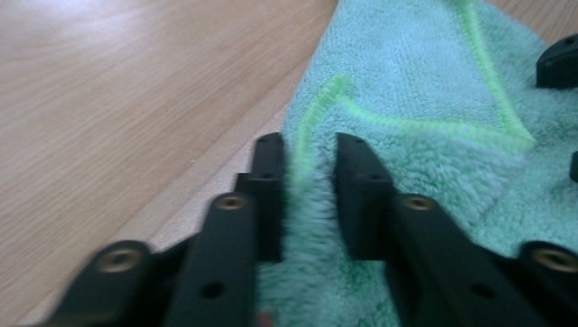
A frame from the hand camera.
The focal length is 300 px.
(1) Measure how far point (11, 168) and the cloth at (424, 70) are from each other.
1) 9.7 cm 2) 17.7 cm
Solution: 2
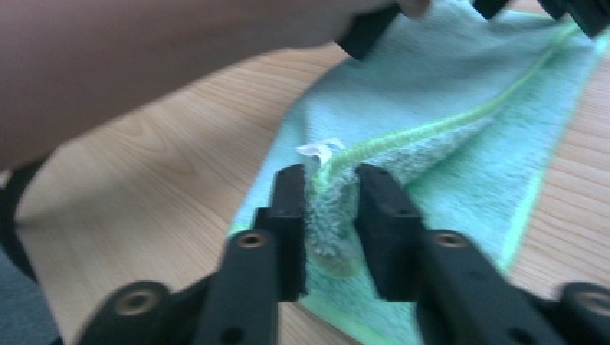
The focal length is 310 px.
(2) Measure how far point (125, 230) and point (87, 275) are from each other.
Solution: 2.9 cm
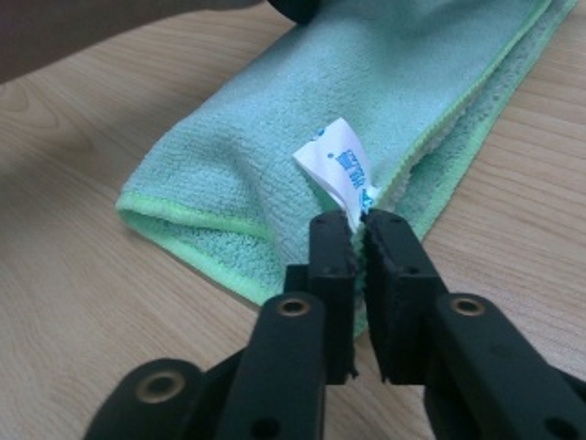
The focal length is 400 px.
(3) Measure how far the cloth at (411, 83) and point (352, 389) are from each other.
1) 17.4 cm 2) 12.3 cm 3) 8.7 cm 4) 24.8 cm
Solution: 2
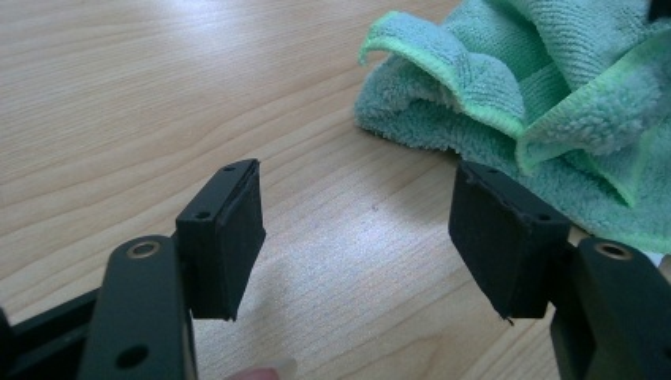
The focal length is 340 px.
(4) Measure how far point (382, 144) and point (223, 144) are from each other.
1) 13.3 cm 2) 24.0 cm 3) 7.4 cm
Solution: 3
